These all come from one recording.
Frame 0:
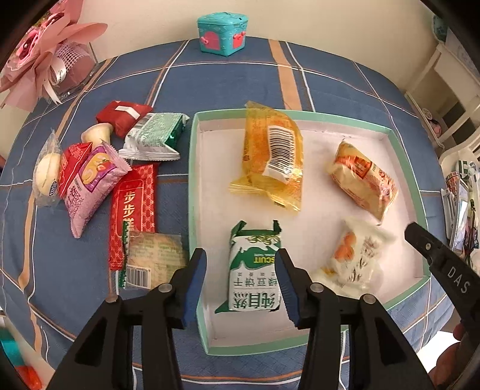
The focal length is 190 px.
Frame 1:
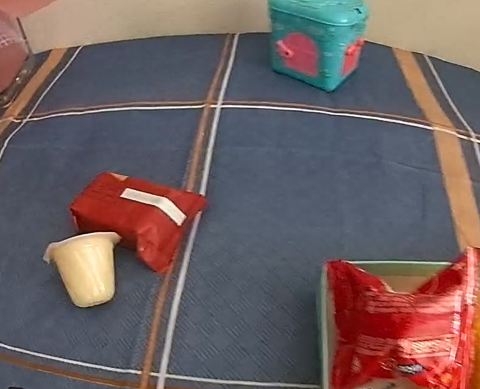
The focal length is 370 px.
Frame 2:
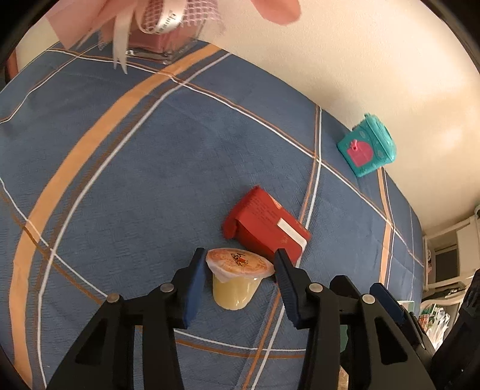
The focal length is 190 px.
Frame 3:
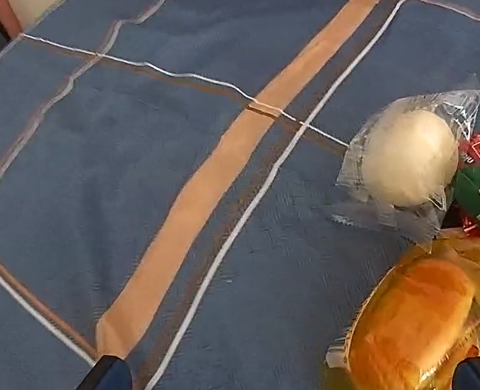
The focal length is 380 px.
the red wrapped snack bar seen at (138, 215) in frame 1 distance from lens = 22 centimeters
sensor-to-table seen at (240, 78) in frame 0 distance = 24 centimeters
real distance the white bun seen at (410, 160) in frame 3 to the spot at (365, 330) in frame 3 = 8 centimeters
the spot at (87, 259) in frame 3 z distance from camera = 23 centimeters
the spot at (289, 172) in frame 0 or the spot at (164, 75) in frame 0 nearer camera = the spot at (289, 172) in frame 0
